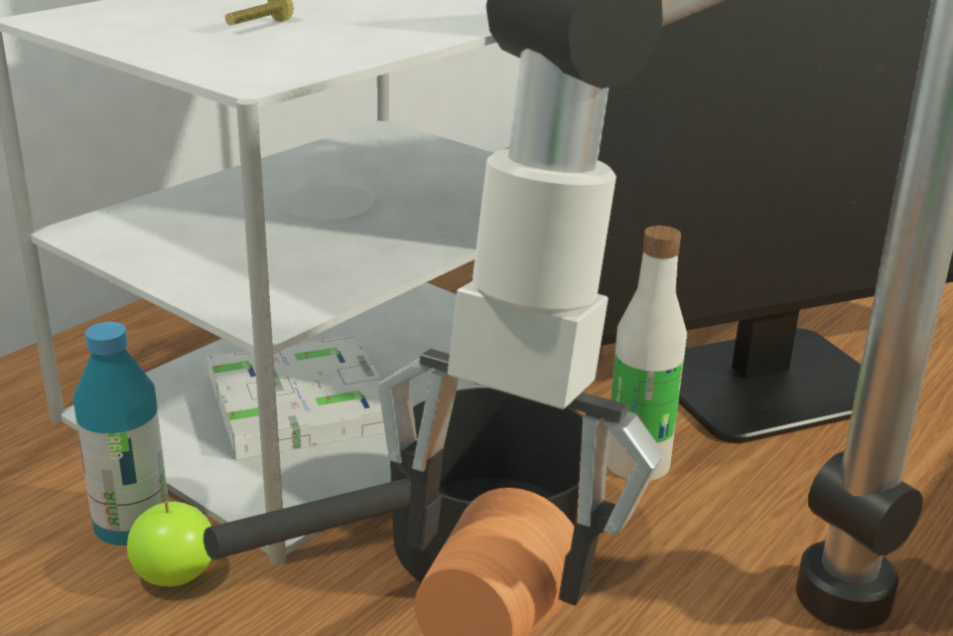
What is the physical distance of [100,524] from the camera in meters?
0.934

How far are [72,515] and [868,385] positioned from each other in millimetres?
650

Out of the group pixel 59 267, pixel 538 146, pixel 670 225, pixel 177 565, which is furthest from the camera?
pixel 59 267

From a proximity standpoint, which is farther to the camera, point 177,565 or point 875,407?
point 177,565

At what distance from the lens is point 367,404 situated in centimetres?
108.3

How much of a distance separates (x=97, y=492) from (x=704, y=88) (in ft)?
2.001

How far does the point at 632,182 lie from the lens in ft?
3.317

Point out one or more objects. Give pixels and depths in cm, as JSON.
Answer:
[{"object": "box", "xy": [307, 395], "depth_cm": 109.6}, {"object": "bolt", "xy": [271, 8], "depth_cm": 93.0}]

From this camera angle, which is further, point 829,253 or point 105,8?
point 829,253

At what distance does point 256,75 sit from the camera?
80.7 centimetres

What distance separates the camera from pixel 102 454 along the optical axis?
89.7 cm

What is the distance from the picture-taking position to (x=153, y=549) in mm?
863

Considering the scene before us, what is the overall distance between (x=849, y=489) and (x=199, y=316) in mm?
504

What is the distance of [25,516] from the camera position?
3.179 feet

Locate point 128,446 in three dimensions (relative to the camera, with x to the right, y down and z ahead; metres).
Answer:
(-0.272, 0.101, 0.898)

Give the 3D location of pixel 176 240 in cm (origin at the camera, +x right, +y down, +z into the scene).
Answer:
(-26.4, -6.8, 100.7)

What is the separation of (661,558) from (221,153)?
795mm

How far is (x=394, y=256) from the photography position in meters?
0.989
